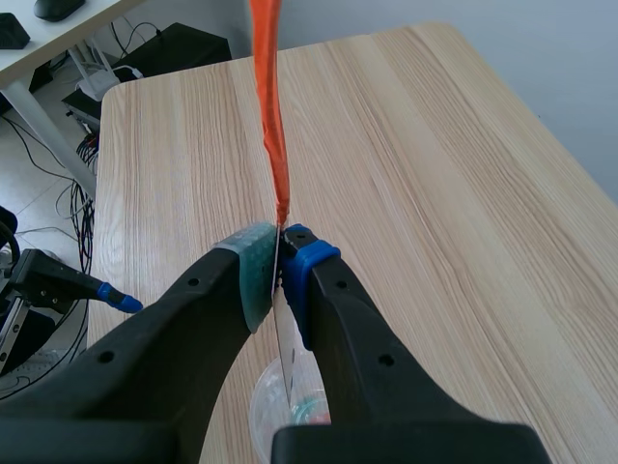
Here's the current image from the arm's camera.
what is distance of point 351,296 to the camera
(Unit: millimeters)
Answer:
87 mm
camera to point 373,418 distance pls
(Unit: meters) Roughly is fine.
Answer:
0.06 m
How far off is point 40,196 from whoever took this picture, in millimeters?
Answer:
1455 mm
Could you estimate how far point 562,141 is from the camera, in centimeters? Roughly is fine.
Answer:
81 cm
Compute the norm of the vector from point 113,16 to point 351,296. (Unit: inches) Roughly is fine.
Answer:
38 in
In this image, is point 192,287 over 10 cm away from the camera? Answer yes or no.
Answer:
no
